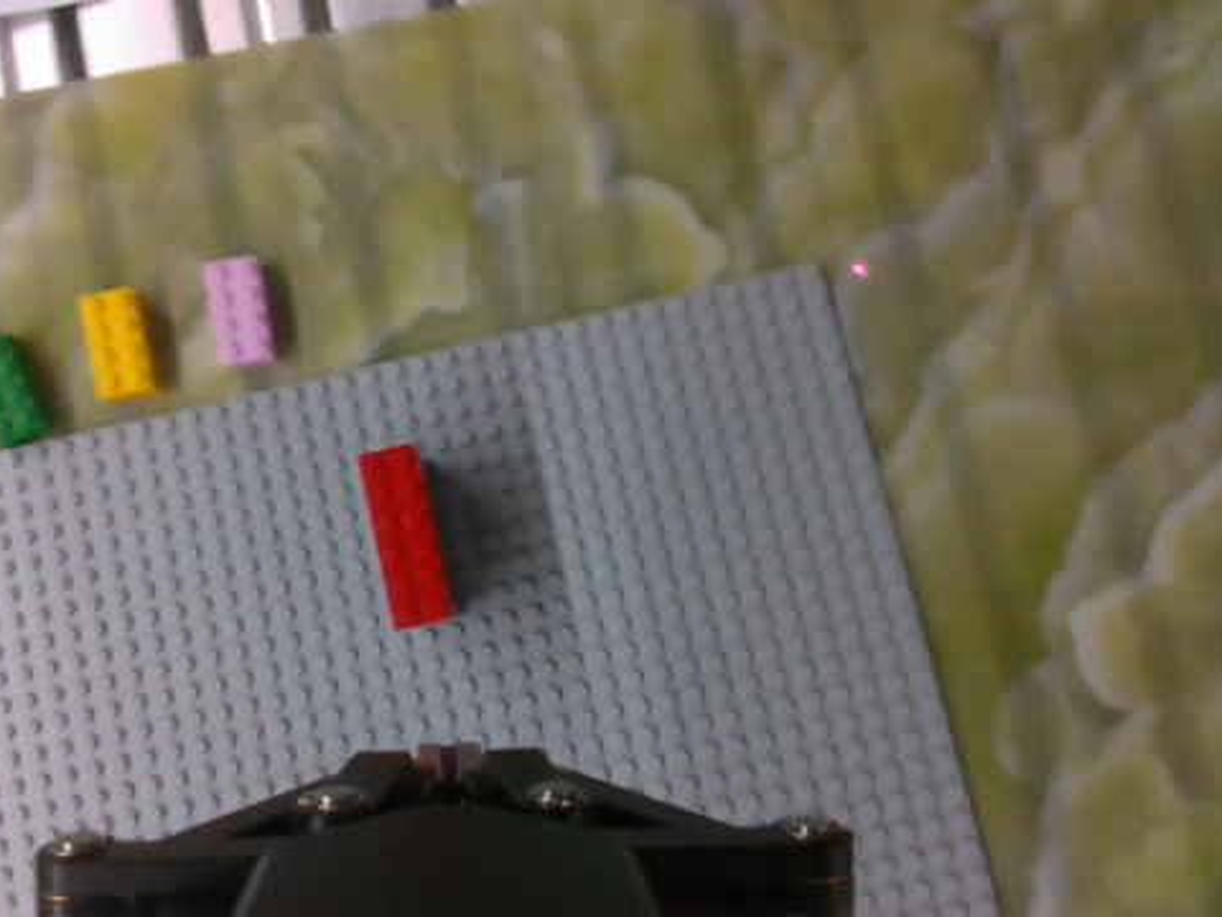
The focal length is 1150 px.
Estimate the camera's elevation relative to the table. It's 33.8 centimeters up.
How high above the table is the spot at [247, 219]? It's 0.0 centimeters up.
